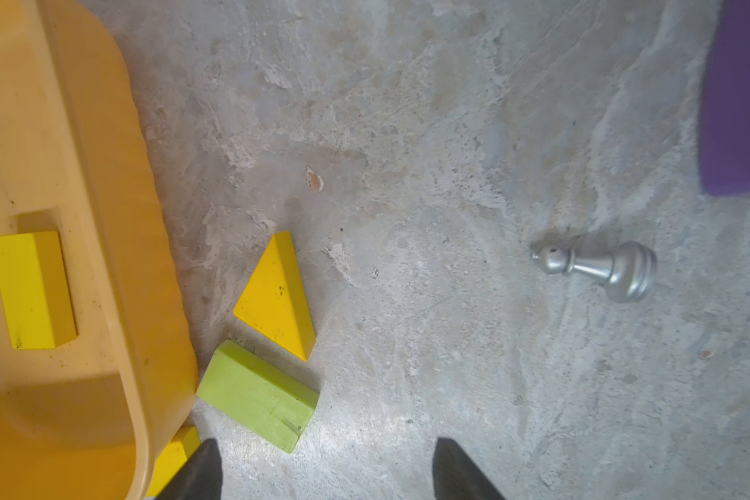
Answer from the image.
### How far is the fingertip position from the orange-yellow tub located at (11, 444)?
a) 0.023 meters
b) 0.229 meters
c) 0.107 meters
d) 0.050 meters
b) 0.229 meters

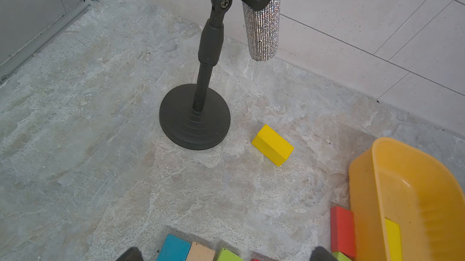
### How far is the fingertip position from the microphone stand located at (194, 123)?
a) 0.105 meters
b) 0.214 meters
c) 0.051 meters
b) 0.214 meters

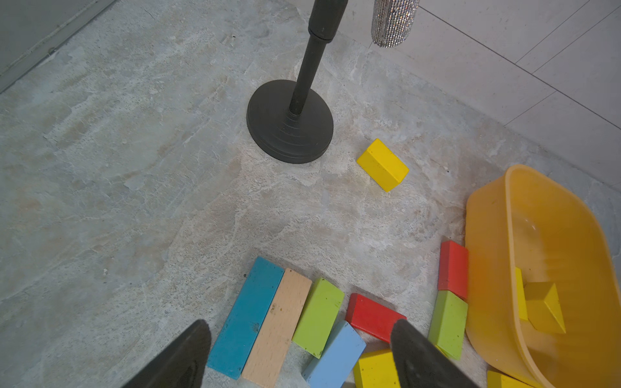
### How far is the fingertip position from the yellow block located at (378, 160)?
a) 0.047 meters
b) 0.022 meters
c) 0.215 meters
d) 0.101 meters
c) 0.215 meters

